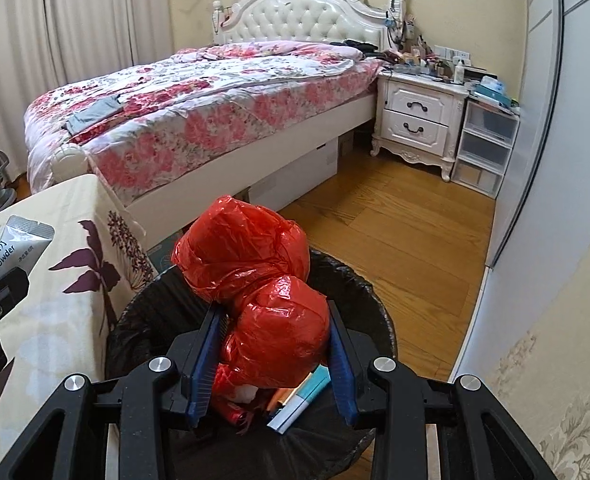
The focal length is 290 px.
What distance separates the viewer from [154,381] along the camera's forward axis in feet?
0.207

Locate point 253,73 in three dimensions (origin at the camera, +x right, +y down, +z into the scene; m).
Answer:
(-0.144, -0.607, 0.942)

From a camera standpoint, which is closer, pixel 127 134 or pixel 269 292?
pixel 269 292

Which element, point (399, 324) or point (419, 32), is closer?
point (399, 324)

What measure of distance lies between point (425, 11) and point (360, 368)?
214.9cm

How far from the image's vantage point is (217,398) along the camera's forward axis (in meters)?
0.285

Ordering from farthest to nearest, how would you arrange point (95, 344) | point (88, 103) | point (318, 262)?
point (88, 103), point (318, 262), point (95, 344)

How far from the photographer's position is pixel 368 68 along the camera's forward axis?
136.2cm

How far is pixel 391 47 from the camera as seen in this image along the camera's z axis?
1.563 m

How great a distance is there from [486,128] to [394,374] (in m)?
1.719

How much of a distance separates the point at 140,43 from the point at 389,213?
2900 millimetres

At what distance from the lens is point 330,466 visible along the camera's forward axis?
0.515 ft

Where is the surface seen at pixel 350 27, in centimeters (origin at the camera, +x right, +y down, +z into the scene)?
(41.5, -147.8, 163.9)

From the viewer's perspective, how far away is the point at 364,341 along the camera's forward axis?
0.292 feet

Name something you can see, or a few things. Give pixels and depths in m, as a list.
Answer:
- knotted red plastic bag (259,292): 0.102 m
- small blue-and-white box (302,398): 0.271 m
- bin (373,315): 0.267 m

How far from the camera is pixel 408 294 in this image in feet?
3.171

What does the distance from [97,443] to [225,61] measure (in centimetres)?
164.8

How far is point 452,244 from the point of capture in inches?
45.23
